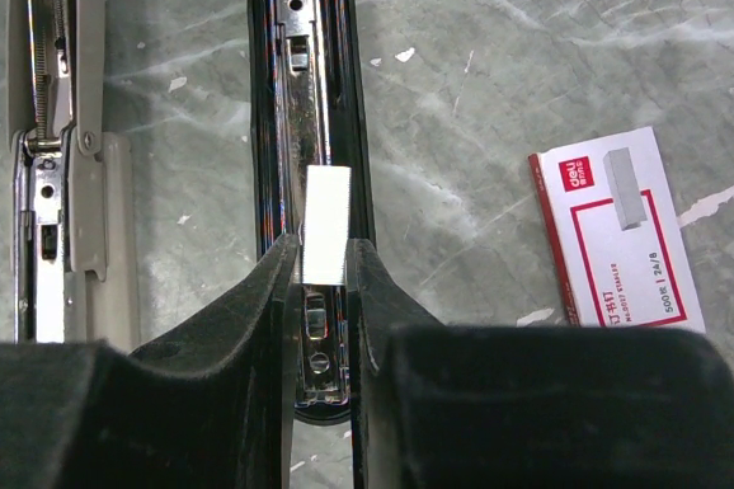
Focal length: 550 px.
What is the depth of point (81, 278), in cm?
17.4
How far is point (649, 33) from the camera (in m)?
0.193
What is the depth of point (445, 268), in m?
0.190
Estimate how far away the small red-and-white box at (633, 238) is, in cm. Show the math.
Actual span: about 4.1 cm
Edge pixels: (554, 258), (679, 228)
Span in the image = sqrt((679 - 554)^2 + (258 - 228)^2) = 129 px
Distance from the camera = focal length * actual span / span in the image = 550 * 4.1 / 129 = 17.5 cm
